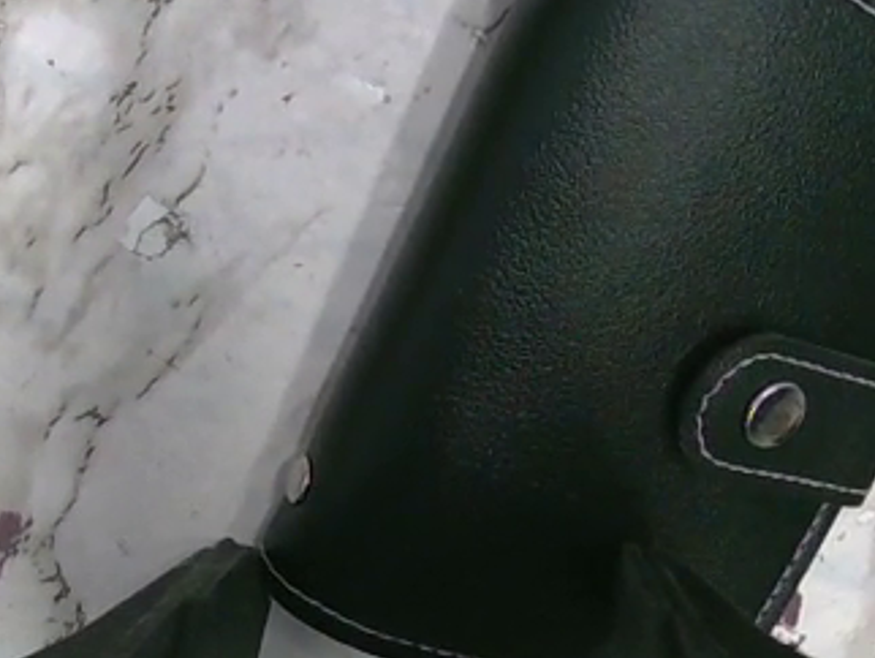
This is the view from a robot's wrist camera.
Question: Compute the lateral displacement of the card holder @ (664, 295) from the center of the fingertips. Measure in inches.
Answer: Best guess: 1.2 inches right.

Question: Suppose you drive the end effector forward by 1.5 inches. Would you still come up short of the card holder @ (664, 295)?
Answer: nope

